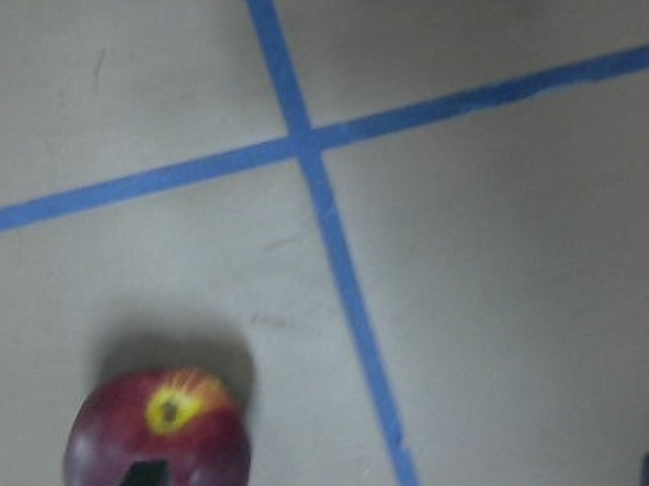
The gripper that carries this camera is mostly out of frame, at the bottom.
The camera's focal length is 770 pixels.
**Looking down the gripper's axis, how far ahead of the tips is the red apple near (176, 415)? I need it in mm. Leave out the unit.**
142

**I need to center on the red apple near (176, 415). Shift left or right?**
left

